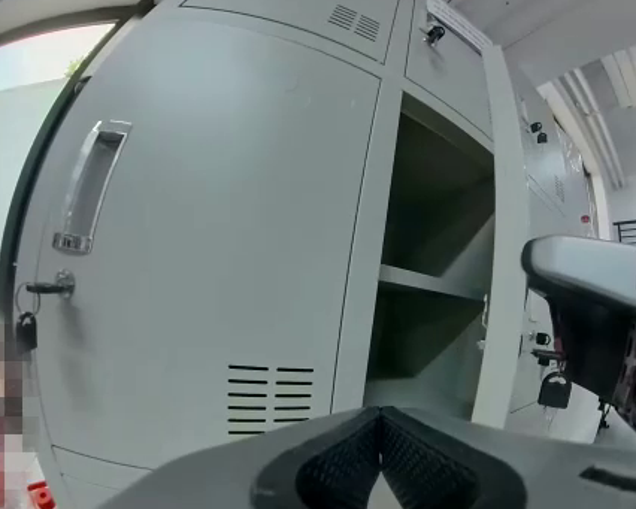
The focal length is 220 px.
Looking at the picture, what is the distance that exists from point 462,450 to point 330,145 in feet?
0.749

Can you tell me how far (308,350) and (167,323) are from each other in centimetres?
10.6

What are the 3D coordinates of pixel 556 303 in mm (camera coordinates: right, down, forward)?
(157, 26, 96)

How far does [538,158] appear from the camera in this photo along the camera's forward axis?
0.342m

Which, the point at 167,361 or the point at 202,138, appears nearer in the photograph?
the point at 167,361

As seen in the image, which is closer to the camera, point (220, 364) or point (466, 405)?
point (220, 364)

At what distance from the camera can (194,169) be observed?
171mm

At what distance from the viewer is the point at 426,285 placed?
278mm

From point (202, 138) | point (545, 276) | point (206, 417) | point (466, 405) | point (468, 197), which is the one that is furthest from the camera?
point (468, 197)

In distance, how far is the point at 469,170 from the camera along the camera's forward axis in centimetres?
33.8

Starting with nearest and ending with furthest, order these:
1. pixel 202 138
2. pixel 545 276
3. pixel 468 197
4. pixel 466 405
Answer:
pixel 545 276 < pixel 202 138 < pixel 466 405 < pixel 468 197

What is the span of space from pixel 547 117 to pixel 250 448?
3.031ft

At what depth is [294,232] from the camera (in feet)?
0.601

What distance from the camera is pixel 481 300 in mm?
318

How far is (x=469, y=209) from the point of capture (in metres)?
0.408

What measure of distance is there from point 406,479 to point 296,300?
13.8cm

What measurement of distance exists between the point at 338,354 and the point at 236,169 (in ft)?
0.556

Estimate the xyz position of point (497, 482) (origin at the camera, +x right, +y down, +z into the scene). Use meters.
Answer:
(0.039, 0.053, 0.024)

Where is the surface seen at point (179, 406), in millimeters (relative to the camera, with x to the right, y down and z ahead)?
(-110, 105, 139)

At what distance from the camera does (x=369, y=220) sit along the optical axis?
0.203 metres

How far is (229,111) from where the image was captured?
0.185 meters

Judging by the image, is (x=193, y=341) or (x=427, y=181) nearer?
(x=193, y=341)

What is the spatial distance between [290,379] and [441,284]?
0.241 meters
